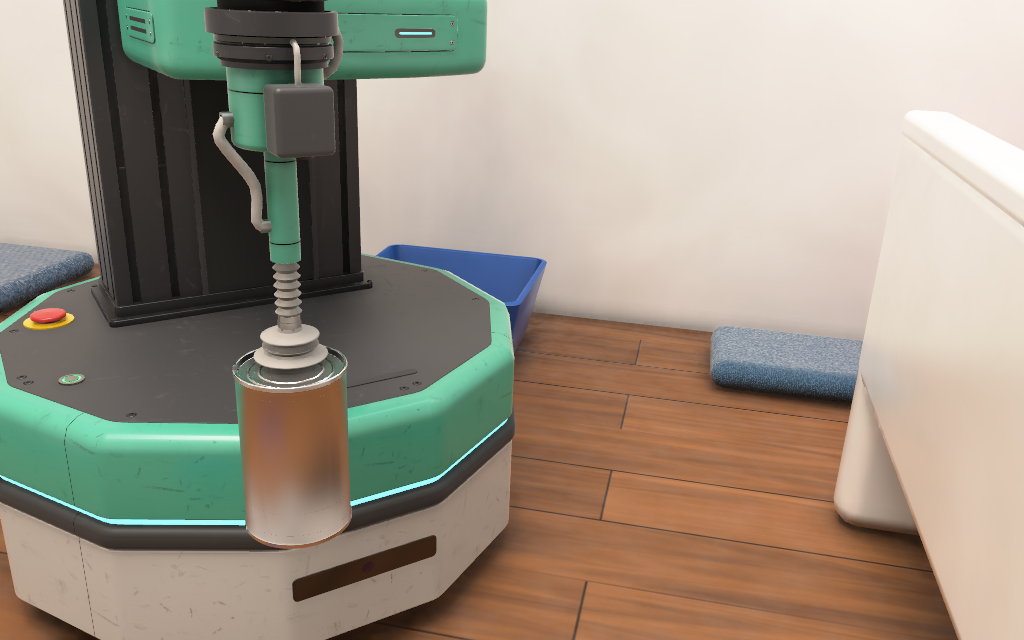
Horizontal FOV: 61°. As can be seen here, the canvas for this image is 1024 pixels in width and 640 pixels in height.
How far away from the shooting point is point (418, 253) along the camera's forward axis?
5.292 feet

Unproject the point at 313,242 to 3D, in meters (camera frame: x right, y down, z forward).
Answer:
(-0.228, -0.089, 1.003)

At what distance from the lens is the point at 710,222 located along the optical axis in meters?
1.579

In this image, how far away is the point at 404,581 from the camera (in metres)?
0.820

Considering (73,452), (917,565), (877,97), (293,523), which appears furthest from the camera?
(877,97)

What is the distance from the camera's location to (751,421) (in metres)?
1.308

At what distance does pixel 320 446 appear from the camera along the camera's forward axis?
0.521 metres

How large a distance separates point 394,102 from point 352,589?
1.065 meters

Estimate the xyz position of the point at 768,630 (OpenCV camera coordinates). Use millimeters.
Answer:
(258, 312, 878)

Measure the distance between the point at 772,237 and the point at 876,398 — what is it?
71.1 cm

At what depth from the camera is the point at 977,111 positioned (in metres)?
1.423

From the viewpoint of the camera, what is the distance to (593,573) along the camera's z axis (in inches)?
37.55

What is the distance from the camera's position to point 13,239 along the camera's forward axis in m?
1.923

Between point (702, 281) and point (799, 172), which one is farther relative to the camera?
point (702, 281)

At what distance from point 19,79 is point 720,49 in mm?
1394

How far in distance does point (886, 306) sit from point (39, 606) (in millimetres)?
876

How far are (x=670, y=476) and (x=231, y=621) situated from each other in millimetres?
601

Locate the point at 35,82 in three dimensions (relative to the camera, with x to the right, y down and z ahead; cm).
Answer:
(-97.1, -48.4, 177.9)

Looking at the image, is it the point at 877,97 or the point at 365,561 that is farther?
the point at 877,97

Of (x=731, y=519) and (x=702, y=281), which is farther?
(x=702, y=281)

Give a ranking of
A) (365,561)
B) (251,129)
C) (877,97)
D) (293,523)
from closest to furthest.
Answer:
1. (251,129)
2. (293,523)
3. (365,561)
4. (877,97)

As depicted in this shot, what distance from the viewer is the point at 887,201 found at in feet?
4.924

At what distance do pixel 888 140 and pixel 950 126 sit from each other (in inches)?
28.11
